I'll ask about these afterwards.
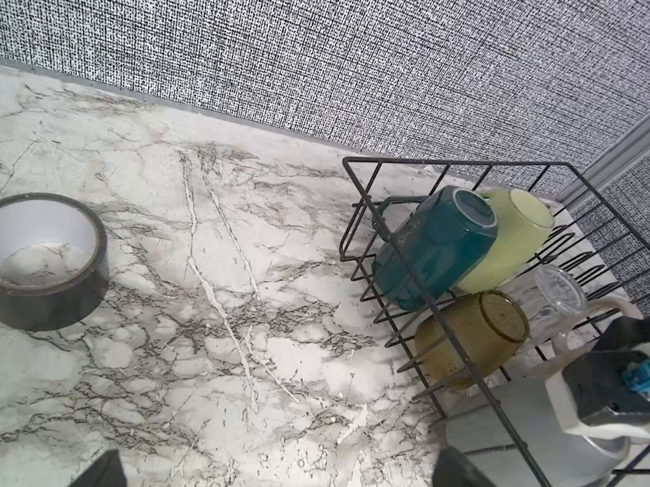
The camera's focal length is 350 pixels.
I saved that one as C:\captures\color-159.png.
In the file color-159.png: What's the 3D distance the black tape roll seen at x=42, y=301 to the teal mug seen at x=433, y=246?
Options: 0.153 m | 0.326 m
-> 0.326 m
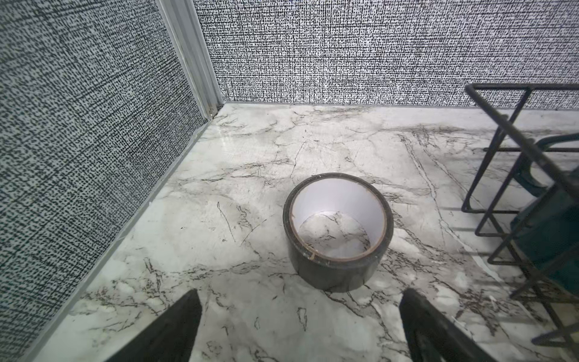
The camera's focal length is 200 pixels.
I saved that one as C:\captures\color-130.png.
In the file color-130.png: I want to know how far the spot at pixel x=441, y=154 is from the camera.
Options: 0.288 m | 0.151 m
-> 0.288 m
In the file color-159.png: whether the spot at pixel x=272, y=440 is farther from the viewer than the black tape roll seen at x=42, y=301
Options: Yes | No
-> Yes
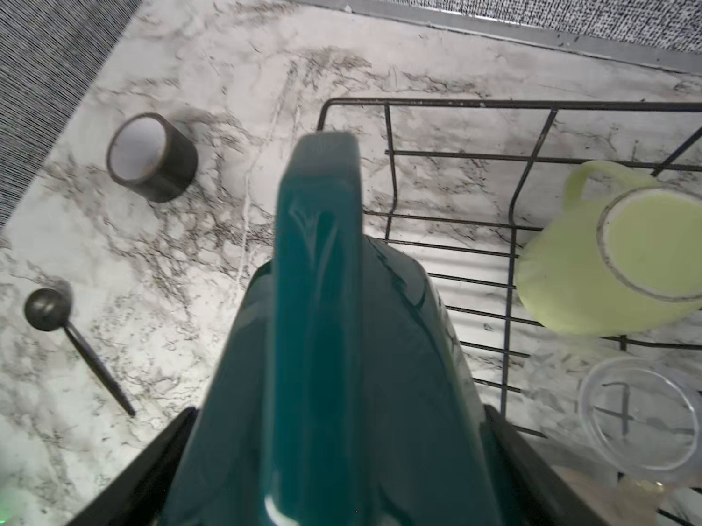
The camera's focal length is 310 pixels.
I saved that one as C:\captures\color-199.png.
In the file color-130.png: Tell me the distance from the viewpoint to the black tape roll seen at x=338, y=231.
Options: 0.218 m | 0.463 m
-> 0.218 m
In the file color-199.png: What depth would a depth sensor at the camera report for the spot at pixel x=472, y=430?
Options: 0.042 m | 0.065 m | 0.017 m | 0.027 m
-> 0.065 m
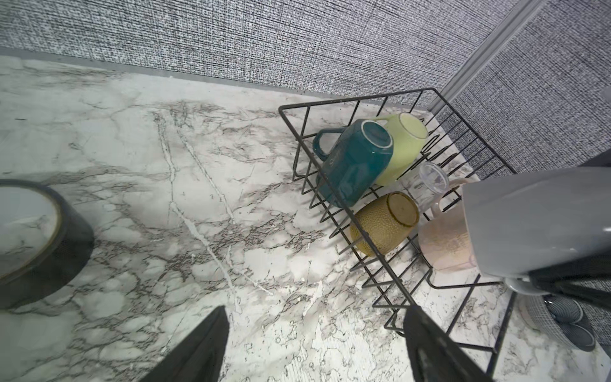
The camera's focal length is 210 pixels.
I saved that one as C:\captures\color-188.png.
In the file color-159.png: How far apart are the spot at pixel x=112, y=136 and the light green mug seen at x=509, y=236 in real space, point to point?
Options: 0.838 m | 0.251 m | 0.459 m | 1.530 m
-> 0.459 m
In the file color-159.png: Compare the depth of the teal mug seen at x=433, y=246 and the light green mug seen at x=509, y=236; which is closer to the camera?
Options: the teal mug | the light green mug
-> the teal mug
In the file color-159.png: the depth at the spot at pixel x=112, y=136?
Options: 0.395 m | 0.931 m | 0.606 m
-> 0.395 m
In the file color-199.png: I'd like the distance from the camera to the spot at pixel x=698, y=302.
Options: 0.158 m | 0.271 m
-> 0.158 m
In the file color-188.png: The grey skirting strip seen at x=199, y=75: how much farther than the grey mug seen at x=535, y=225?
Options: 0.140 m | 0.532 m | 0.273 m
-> 0.273 m
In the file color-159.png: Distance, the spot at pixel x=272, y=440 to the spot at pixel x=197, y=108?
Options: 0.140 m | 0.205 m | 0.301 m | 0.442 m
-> 0.442 m
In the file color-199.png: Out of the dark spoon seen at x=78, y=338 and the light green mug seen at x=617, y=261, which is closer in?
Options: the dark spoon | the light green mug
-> the light green mug
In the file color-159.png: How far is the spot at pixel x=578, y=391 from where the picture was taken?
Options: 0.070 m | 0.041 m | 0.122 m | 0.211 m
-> 0.211 m
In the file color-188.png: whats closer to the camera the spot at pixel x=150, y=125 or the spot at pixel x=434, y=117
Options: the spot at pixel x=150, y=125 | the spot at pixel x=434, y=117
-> the spot at pixel x=150, y=125
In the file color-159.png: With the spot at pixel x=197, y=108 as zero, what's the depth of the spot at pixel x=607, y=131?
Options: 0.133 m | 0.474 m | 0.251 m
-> 0.251 m
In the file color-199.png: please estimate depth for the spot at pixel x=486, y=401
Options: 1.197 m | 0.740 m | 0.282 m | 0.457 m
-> 0.282 m
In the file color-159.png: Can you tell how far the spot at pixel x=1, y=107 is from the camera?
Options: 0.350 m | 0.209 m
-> 0.350 m
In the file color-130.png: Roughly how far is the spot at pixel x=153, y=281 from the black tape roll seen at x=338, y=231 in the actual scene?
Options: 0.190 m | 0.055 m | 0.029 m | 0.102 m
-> 0.190 m
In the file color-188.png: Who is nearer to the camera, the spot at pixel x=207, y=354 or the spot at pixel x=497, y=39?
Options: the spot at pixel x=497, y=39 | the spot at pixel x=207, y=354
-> the spot at pixel x=207, y=354
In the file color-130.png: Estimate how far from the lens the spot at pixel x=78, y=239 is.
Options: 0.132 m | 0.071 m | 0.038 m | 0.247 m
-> 0.247 m
